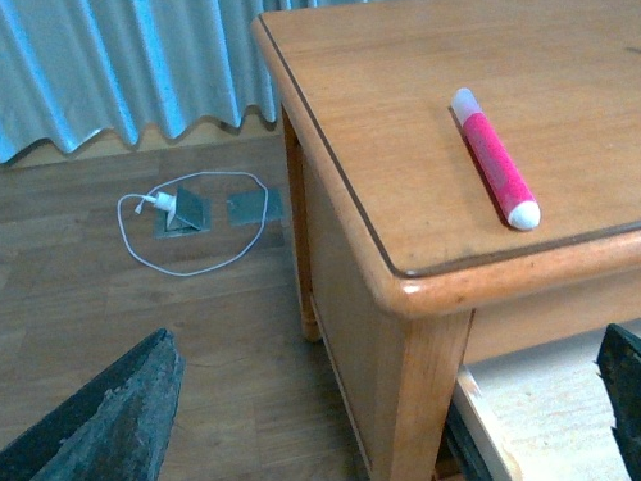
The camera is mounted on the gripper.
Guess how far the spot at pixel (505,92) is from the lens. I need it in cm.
39
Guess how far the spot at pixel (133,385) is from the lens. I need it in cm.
8
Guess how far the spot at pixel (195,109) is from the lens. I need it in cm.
144
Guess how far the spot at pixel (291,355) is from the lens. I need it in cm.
87
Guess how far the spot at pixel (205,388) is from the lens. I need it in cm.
82
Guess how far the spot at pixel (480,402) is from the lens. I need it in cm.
33
